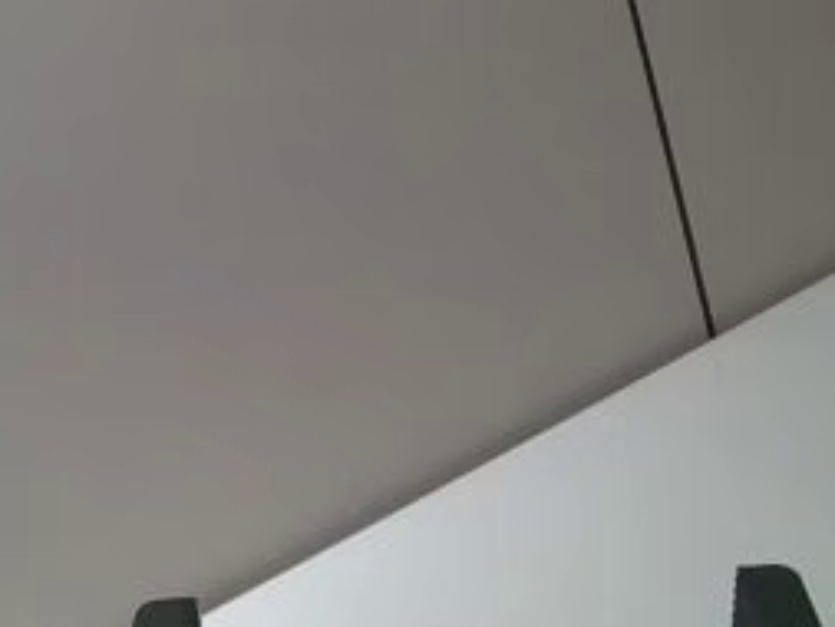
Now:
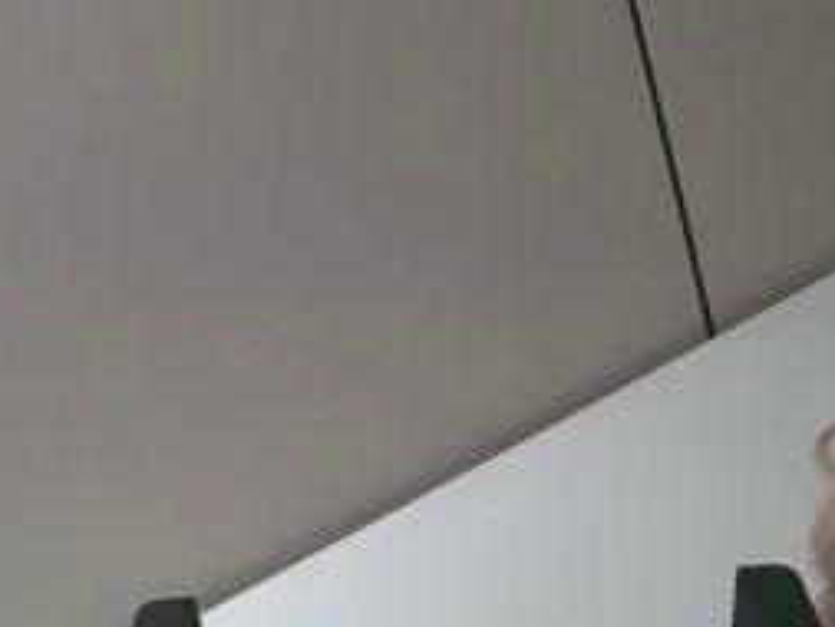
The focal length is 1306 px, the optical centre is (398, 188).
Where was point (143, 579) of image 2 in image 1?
[149, 580]
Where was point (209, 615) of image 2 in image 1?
[211, 615]
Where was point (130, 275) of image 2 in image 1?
[132, 277]
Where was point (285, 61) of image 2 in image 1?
[286, 63]
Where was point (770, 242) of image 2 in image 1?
[771, 243]
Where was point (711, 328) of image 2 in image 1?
[711, 329]
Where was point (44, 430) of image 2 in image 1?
[46, 431]
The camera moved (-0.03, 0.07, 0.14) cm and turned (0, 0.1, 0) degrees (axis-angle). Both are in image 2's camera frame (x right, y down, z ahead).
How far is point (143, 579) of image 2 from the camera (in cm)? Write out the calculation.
In image 1: (149, 580)
Lens distortion: small
With the camera's turn undone = (149, 580) rotated by (0, -0.1, 0) degrees = (147, 580)
Shift in x = 147 - 143 = 4 px, too small to triangulate
Estimated depth ≈ 54.2 cm
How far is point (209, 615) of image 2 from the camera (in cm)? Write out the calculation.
In image 1: (211, 615)
Lens distortion: small
With the camera's turn undone = (211, 615) rotated by (0, -0.1, 0) degrees = (209, 615)
Shift in x = 209 - 209 = 0 px, too small to triangulate
Estimated depth ≈ 54.7 cm
